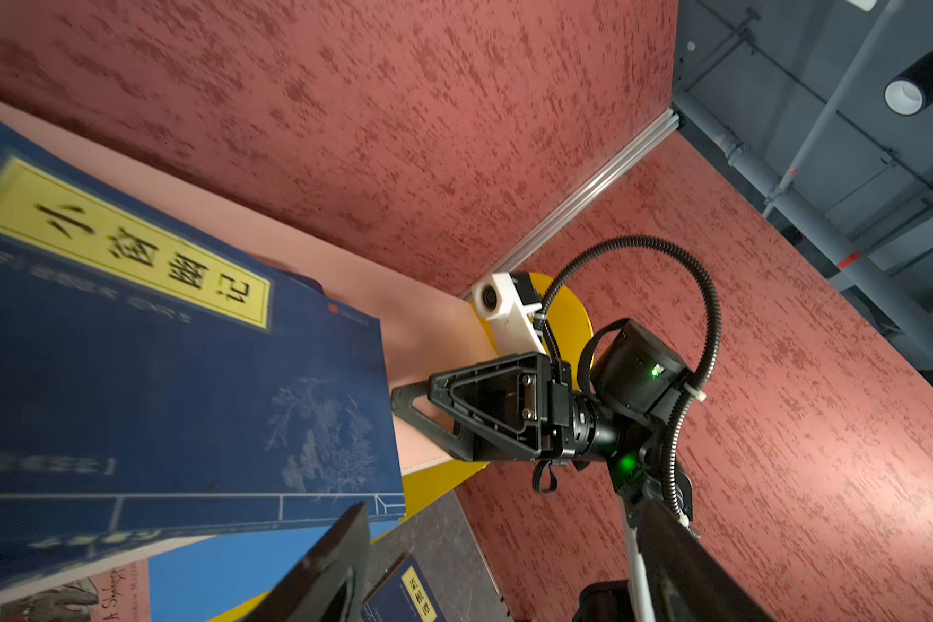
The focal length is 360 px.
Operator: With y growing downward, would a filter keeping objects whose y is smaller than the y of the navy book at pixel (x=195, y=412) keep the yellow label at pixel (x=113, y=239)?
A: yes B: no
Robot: A: yes
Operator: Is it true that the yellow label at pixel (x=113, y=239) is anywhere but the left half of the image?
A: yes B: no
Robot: B: no
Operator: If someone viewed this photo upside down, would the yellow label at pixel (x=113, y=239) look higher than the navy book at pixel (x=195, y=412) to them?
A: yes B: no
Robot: B: no
